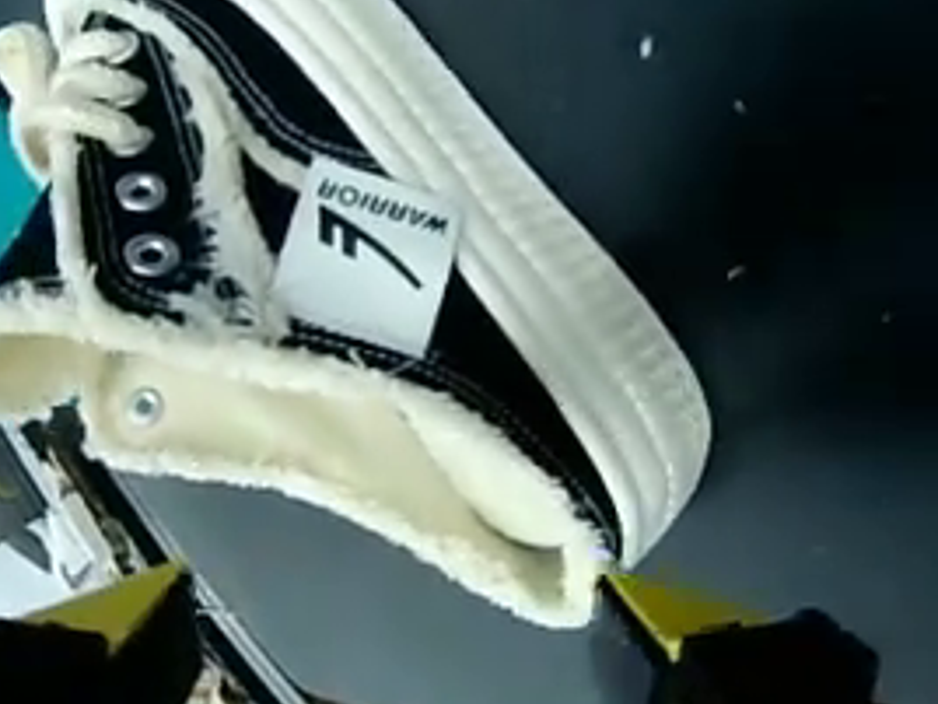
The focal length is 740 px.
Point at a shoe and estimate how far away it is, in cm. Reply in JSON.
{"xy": [337, 278], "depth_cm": 15.0}
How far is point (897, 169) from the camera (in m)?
0.106
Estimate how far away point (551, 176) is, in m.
0.170
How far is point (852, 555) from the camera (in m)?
0.145
